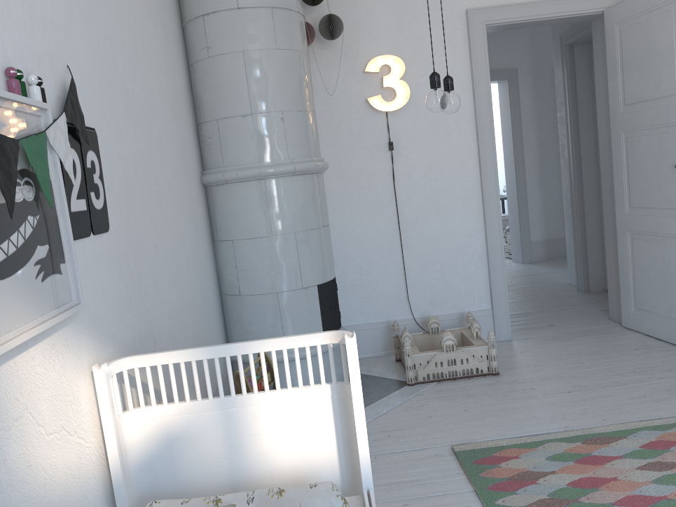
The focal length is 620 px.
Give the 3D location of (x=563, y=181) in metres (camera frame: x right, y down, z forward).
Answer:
(2.03, -0.65, 5.62)

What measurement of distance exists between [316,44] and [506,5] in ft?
3.99

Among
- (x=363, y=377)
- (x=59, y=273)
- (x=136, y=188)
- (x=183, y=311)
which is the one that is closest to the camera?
(x=59, y=273)

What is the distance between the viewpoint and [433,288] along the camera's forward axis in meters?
4.18

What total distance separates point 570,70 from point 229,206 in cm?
327

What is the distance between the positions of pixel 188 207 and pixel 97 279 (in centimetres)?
140

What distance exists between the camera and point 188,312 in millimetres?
2782

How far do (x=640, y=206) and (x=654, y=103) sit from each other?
0.63 m

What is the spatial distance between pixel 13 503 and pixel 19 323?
13.0 inches

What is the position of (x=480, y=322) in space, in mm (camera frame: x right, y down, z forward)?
(966, 467, 4205)

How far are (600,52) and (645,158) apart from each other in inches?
33.4

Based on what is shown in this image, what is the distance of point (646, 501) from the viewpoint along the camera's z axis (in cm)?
212

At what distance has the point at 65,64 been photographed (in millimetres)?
1671

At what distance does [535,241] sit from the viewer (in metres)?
7.15

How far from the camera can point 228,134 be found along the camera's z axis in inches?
133

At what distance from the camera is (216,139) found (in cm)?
342

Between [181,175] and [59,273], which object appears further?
[181,175]

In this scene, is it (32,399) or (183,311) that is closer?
(32,399)

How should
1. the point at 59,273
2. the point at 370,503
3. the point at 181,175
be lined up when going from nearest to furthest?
the point at 59,273 < the point at 370,503 < the point at 181,175

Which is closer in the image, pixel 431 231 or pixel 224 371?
pixel 224 371

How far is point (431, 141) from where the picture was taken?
407cm

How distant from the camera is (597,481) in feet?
7.49

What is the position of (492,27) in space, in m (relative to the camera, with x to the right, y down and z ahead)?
(0.99, -1.46, 4.03)
